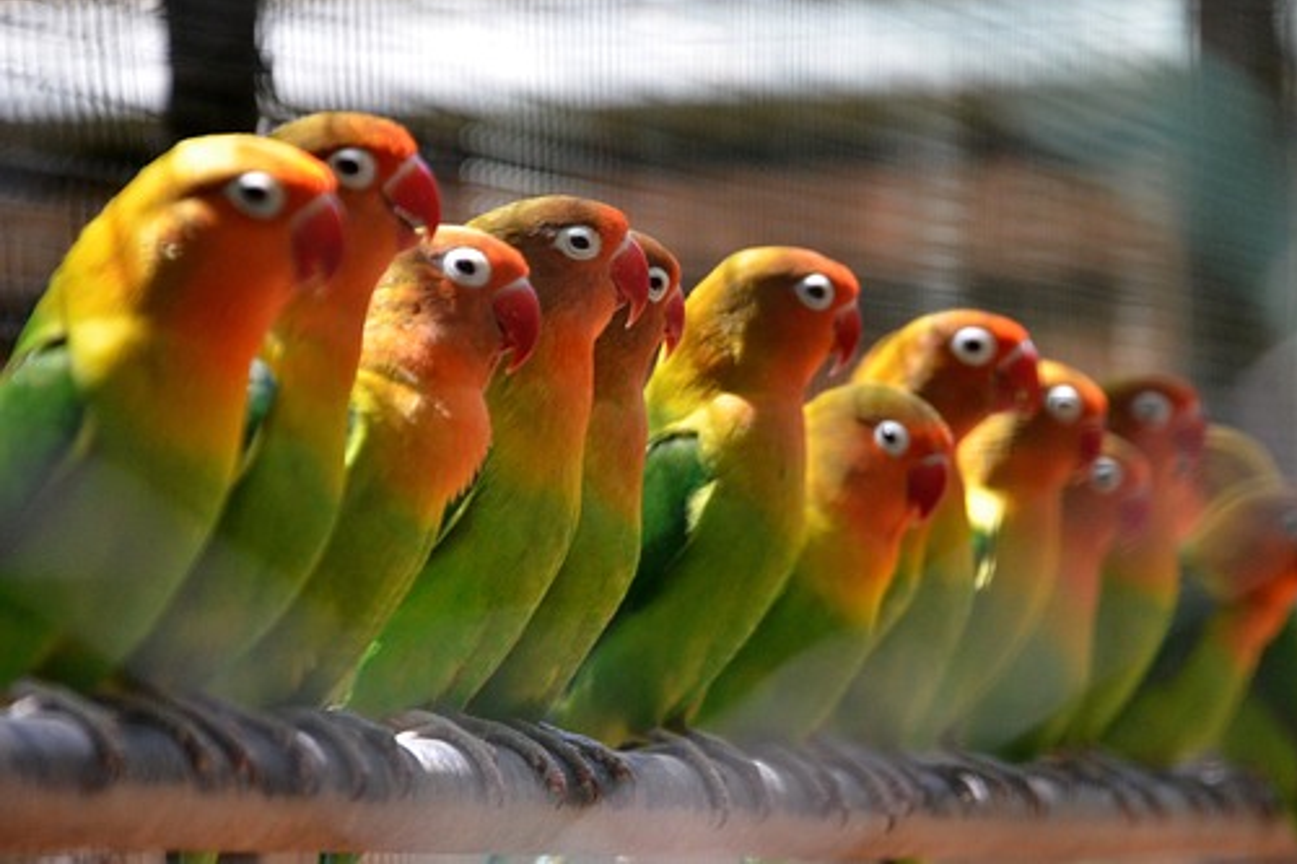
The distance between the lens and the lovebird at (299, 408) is 25 in.
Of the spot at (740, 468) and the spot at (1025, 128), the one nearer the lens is the spot at (740, 468).
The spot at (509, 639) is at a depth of 27 in.
